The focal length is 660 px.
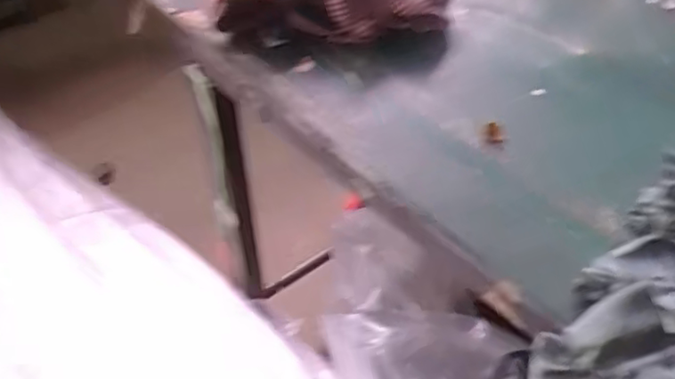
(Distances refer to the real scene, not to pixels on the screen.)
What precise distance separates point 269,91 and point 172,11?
0.596 feet

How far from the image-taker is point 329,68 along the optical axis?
0.737 meters

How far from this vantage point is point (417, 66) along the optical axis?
753 millimetres

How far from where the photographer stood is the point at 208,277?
1173mm

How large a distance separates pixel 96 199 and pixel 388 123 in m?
0.847

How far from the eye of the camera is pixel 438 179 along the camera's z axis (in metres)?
0.630

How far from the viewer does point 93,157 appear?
6.434 ft

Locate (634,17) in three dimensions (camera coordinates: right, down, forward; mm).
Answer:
(407, -237, 866)

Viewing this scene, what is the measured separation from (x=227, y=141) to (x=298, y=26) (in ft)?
0.889

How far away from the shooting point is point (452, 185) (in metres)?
0.616

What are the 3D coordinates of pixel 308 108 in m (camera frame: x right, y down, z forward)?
(-0.028, -0.081, 0.671)

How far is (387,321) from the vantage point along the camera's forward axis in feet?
2.772

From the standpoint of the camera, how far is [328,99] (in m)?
0.692

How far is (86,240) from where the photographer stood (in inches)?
49.85

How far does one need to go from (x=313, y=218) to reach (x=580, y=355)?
1434mm

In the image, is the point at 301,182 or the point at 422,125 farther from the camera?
the point at 301,182

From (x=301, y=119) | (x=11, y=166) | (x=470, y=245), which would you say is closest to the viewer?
(x=470, y=245)

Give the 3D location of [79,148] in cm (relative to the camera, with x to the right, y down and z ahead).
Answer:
(-72.7, -11.9, 196.9)

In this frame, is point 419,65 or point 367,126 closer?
point 367,126

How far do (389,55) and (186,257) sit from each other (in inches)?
24.18

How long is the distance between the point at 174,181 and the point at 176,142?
106 mm

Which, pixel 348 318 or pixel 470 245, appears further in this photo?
pixel 348 318

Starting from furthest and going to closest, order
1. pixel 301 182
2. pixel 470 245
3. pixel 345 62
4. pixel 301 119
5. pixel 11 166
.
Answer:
pixel 301 182 → pixel 11 166 → pixel 345 62 → pixel 301 119 → pixel 470 245
